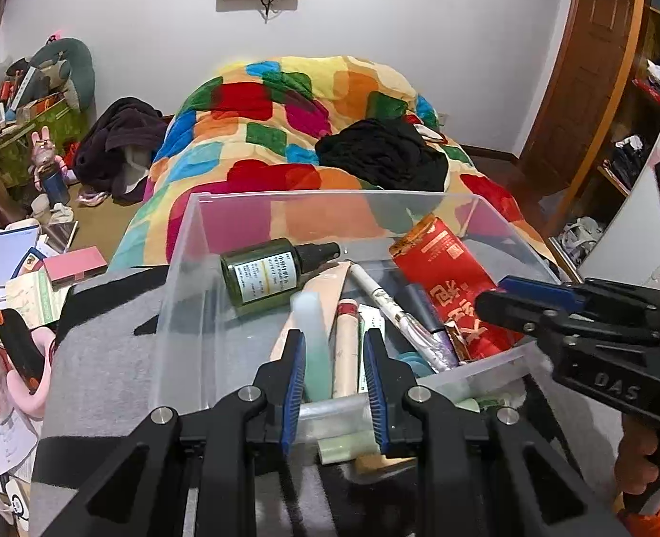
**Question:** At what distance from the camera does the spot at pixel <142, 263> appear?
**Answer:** Approximately 338 mm

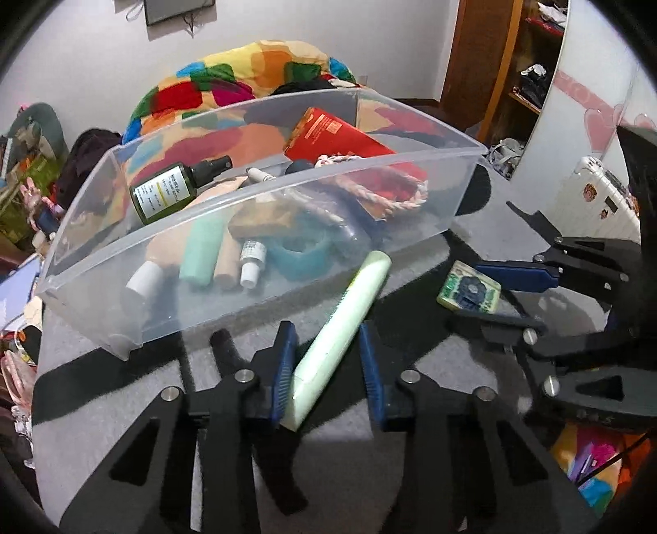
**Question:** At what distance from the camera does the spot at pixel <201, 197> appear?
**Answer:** Approximately 180 mm

